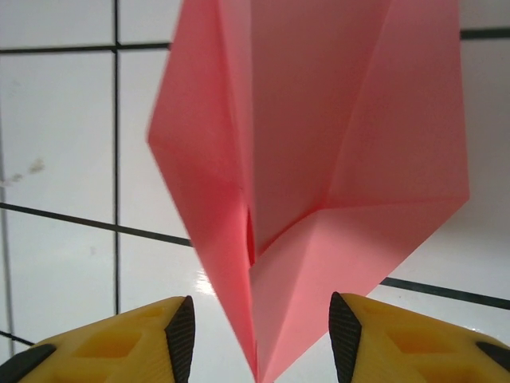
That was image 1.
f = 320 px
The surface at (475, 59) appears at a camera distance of 11.5 centimetres.
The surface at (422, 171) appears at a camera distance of 12.5 centimetres.
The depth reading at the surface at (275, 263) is 13.5 centimetres.
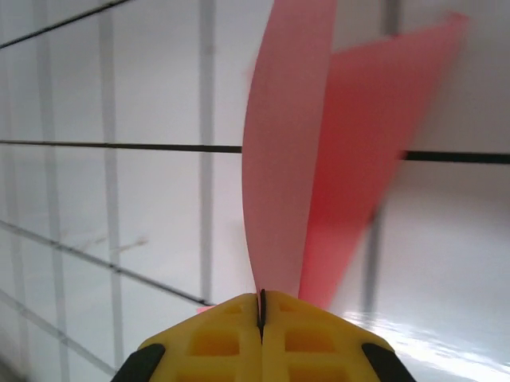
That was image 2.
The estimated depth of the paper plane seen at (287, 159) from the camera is 15.2 centimetres.
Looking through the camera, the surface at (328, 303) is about 15.6 centimetres away.
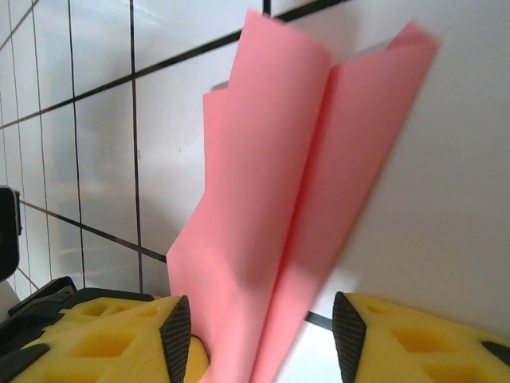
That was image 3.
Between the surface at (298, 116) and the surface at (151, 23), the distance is 11.3 centimetres.
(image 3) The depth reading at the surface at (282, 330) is 11.4 centimetres.
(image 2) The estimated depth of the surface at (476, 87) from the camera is 11.4 centimetres.
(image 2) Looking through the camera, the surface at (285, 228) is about 15.8 centimetres away.
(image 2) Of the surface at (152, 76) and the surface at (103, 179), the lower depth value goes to the surface at (152, 76).
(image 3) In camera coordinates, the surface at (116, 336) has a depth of 7.1 centimetres.
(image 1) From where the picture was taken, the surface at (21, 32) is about 18.9 centimetres away.
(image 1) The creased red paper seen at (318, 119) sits 12.7 centimetres from the camera.
